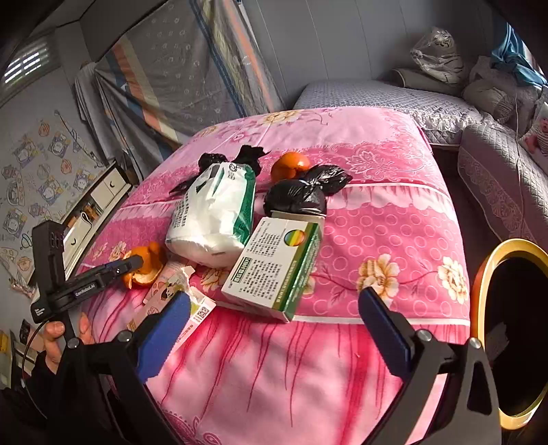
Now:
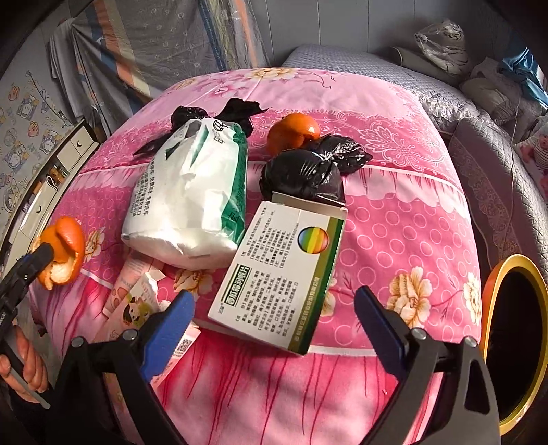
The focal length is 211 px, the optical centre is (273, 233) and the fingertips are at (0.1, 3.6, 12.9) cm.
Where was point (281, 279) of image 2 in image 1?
[271, 263]
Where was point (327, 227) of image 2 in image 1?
[305, 229]
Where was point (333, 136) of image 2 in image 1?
[320, 166]
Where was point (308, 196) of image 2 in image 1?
[295, 211]
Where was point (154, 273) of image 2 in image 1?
[187, 269]
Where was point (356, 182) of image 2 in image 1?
[338, 199]
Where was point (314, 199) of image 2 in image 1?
[299, 213]
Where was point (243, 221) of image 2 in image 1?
[248, 230]
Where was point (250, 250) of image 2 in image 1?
[252, 248]
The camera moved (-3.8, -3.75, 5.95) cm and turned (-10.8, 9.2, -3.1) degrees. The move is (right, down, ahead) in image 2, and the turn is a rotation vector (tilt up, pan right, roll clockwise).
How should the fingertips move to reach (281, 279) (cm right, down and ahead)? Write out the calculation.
Match in image 1: (271, 263)
Lens distortion: small
With the camera's turn undone = (271, 263) rotated by (10.8, -9.2, 3.1) degrees = (236, 222)
Parallax in y = 222 - 279 = -57 px
Pixels from centre = 222 - 233 = -11 px
Depth = (focal length * move down - pixels from centre * move ahead) / parallax = (211 * (-3.75) - (-11) * 5.95) / (-57) = (-791.25 - (-65.45)) / (-57) = -725.8 / (-57) = 12.7 cm
Right of the camera = (x - centre x) * depth / focal length = (281 - 273) * 12.7 / 211 = 0.5 cm
Down from the camera = (y - centre y) * depth / focal length = (279 - 233) * 12.7 / 211 = 2.8 cm
From the fingertips = (right, down, depth) - fingertips = (0.5, 2.8, 12.7) - (0.1, 3.6, 12.9) = (0.4, -0.8, -0.2) cm
Between the fingers? yes
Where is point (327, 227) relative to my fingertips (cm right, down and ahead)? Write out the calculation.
Match in image 1: (305, 229)
Lens distortion: small
With the camera's turn undone = (305, 229) rotated by (10.8, -9.2, 3.1) degrees = (272, 190)
Parallax in x = 272 - 327 = -55 px
Pixels from centre = 272 - 273 = -1 px
Depth = (focal length * move right - pixels from centre * move ahead) / parallax = (211 * (-3.8) - (-1) * 5.95) / (-55) = (-801.8 - (-5.95)) / (-55) = -795.85 / (-55) = 14.5 cm
Right of the camera = (x - centre x) * depth / focal length = (327 - 273) * 14.5 / 211 = 3.7 cm
Down from the camera = (y - centre y) * depth / focal length = (227 - 233) * 14.5 / 211 = -0.4 cm
From the fingertips = (right, down, depth) - fingertips = (3.7, -0.4, 14.5) - (0.1, 3.6, 12.9) = (3.6, -4.0, 1.6) cm
Between the fingers? no
